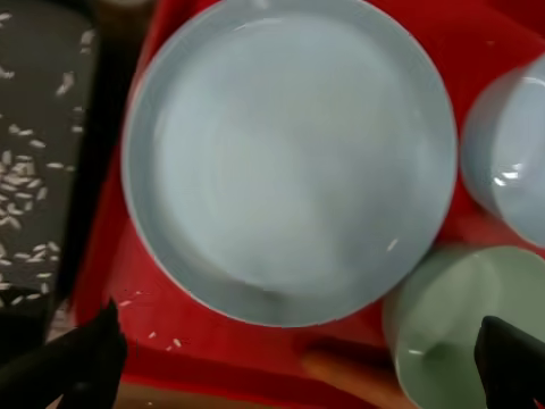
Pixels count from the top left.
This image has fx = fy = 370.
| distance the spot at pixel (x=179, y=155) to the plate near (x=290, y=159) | 6 cm |
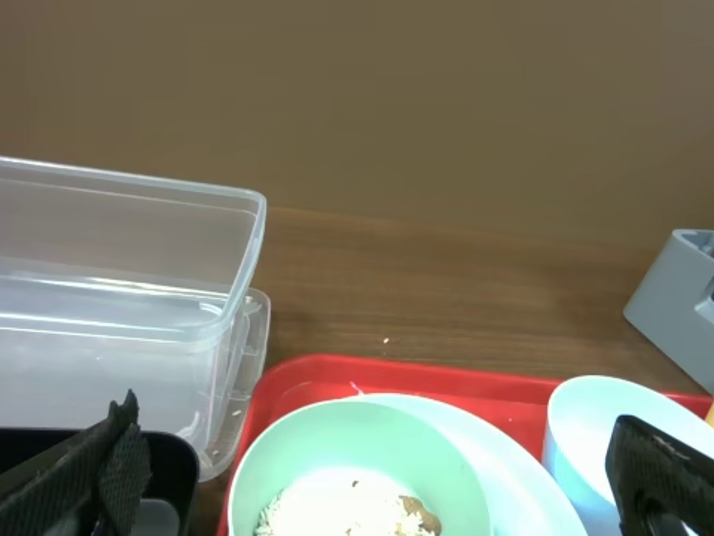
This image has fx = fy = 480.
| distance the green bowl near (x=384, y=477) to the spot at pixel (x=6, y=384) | 23 cm |
